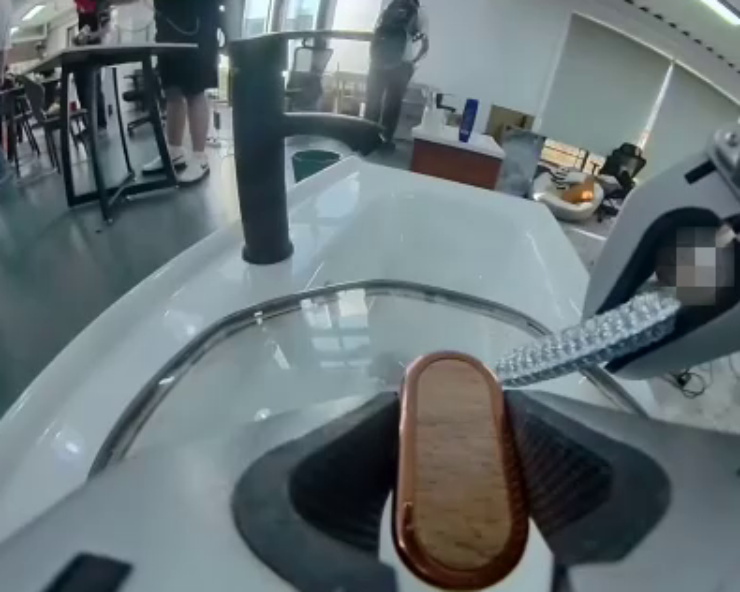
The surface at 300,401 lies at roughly 17 centimetres from the camera.
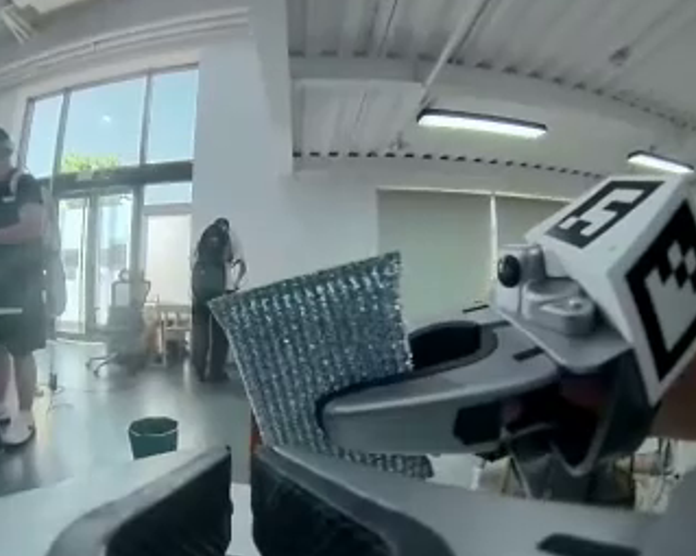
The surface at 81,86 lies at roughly 341 centimetres from the camera.
